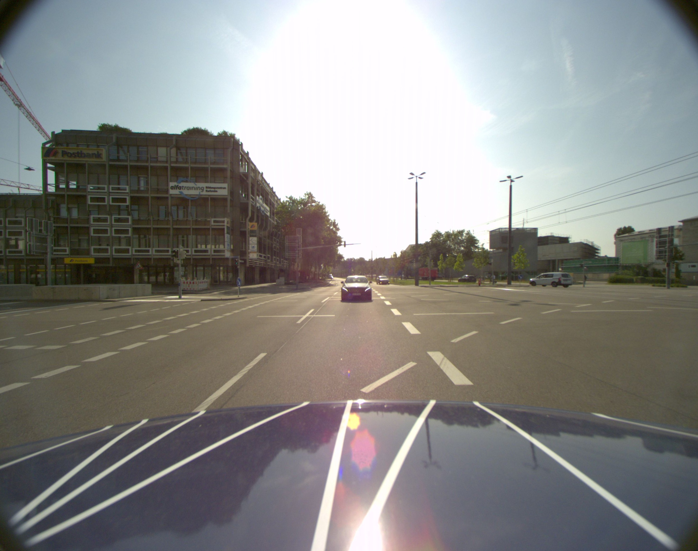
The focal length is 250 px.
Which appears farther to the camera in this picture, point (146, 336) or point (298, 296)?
point (298, 296)

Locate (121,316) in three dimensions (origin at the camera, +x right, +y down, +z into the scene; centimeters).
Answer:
(-956, 161, 1024)

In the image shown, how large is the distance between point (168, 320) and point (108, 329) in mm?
1699

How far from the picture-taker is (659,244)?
31.6m

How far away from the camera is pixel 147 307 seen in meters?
12.8

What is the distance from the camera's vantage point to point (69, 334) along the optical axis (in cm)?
735

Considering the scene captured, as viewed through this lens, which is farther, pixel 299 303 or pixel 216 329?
pixel 299 303

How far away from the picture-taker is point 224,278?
41128 mm

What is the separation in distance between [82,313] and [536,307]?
67.5 ft

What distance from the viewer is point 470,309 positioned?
10.9 m

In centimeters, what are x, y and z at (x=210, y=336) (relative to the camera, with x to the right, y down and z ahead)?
(-393, 164, 687)

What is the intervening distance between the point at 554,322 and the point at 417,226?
82.6 feet

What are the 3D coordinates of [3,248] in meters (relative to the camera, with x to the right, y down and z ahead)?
(-47.27, -4.00, 33.42)

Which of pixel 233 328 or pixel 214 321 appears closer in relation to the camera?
pixel 233 328

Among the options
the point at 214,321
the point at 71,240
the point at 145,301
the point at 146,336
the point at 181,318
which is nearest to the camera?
the point at 146,336

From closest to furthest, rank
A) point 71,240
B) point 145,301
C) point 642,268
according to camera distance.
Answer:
point 145,301
point 71,240
point 642,268

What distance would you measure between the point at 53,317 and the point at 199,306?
16.9 feet

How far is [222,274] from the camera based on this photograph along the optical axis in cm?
4074

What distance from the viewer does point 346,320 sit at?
879 centimetres

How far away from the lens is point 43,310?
463 inches

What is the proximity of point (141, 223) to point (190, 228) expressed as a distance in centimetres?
694

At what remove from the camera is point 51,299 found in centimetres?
1433

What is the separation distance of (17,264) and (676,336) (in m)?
62.3
